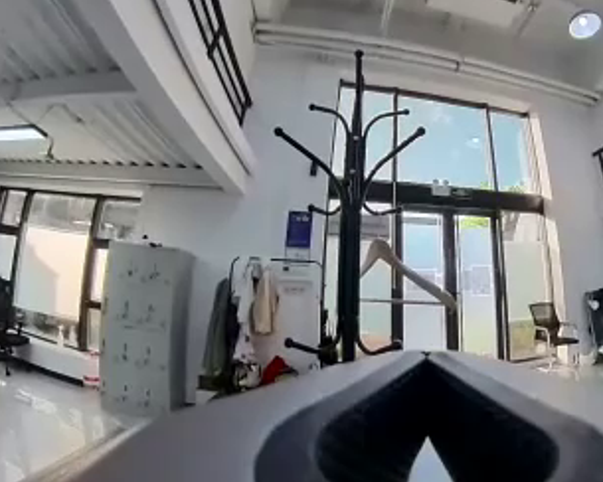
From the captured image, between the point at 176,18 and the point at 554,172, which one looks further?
the point at 554,172

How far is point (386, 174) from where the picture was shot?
4.037 meters

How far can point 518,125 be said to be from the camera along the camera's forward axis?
12.967ft

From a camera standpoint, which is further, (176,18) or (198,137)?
(198,137)

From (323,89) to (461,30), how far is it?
8.448ft

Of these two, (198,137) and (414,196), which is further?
(414,196)

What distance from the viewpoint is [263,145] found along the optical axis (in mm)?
3974

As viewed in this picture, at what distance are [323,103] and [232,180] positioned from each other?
5.759 ft

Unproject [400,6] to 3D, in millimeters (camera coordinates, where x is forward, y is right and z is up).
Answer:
(3624, 1254, 3638)

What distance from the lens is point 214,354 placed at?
336.8 cm

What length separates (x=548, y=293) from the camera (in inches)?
135.99

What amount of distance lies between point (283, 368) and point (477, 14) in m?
5.218

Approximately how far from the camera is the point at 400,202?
12.975ft

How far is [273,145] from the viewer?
13.021 ft

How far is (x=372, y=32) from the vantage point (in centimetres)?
387.7

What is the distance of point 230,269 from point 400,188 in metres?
2.442

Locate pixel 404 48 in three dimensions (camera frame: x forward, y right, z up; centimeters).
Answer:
(362.8, 131.6, 282.3)

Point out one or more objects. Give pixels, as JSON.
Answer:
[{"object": "hanger", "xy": [406, 273]}]
